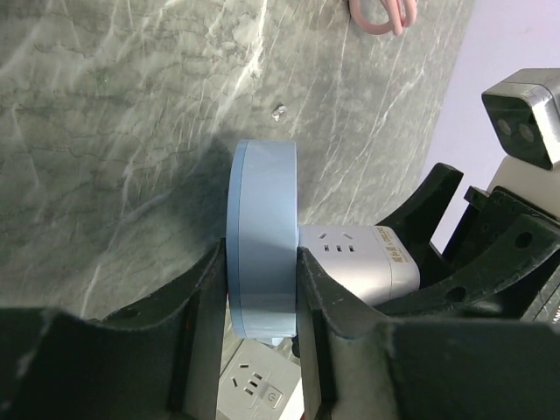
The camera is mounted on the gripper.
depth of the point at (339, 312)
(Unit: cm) The depth is 7.9 centimetres.
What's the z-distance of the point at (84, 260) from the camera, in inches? 5.7 inches from the camera.
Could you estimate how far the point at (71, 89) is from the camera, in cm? It's about 12.0 centimetres away.
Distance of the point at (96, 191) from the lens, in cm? The depth is 14.0 centimetres.
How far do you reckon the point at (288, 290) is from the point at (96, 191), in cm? The distance is about 8.8 centimetres.
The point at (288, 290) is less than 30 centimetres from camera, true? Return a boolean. True
